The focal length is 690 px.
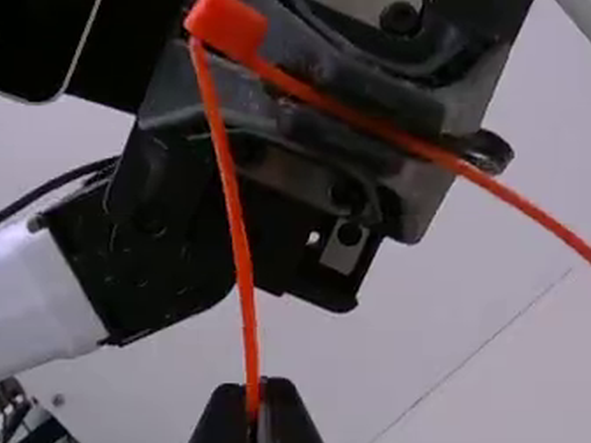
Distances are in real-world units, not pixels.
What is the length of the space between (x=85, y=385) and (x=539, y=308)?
0.550 metres

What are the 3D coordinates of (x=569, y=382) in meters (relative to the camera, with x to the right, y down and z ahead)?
(0.267, 0.157, 0.705)

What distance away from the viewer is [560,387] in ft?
2.317

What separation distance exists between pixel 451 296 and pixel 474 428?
158 millimetres

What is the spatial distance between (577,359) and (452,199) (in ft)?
0.719

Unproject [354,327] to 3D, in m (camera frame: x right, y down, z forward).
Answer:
(0.070, 0.127, 0.848)

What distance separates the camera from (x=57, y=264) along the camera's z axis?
0.802ft

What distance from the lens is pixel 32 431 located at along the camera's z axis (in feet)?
5.892

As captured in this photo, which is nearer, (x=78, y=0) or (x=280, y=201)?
(x=78, y=0)

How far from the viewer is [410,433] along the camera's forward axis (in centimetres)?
83.2

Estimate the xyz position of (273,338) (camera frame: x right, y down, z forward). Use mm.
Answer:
(-27, 139, 842)

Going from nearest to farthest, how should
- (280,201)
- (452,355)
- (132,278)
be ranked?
(280,201) < (132,278) < (452,355)

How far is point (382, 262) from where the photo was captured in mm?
835

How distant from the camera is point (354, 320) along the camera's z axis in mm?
846

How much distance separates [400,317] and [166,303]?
2.075 ft

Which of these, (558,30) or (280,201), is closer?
(280,201)

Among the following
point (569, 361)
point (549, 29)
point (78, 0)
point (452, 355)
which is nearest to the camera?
point (78, 0)

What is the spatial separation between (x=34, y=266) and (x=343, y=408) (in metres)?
0.672

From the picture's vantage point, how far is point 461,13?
15.1 cm

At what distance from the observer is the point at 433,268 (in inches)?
33.05

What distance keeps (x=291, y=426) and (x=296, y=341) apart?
30.50 inches

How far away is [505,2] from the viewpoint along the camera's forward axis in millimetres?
152

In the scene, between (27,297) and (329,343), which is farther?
(329,343)
